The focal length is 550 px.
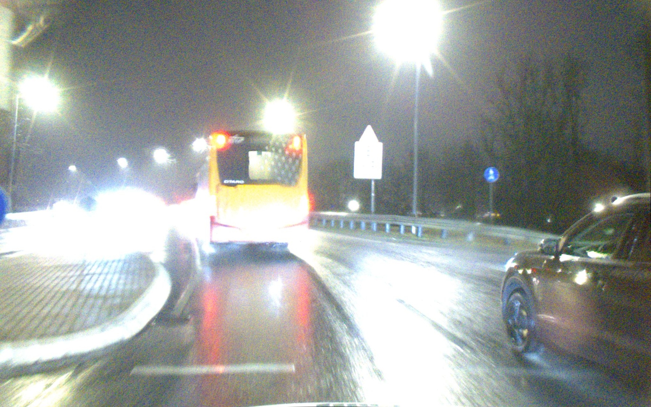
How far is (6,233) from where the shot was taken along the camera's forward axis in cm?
586

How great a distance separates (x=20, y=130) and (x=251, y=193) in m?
7.39

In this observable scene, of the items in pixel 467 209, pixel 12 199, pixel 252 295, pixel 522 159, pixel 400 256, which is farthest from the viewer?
pixel 467 209

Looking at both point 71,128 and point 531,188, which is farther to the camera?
point 531,188

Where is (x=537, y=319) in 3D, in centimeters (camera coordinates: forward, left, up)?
(521, -197, -108)

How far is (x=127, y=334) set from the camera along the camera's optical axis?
5981mm

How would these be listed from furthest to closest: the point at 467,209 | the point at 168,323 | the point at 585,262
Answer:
the point at 467,209
the point at 168,323
the point at 585,262

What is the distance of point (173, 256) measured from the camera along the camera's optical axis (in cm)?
1426

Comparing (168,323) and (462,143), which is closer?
(168,323)

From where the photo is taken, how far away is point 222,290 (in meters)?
13.0

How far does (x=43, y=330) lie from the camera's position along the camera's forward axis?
569cm

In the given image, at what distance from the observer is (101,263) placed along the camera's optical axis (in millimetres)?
11636

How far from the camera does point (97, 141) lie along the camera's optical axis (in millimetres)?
6241

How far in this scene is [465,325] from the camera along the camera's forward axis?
6.56 meters

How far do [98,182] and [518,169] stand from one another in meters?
21.0

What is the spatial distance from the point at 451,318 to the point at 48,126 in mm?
5163

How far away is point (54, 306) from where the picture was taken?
6214mm

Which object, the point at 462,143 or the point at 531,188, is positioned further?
the point at 462,143

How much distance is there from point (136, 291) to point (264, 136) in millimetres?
6079

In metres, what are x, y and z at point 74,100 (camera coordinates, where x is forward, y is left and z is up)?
(5.99, 2.81, 1.04)

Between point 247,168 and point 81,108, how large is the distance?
23.1ft

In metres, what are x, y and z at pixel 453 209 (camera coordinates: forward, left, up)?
(70.21, -15.67, -1.09)

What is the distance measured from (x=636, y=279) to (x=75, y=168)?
5.59 meters
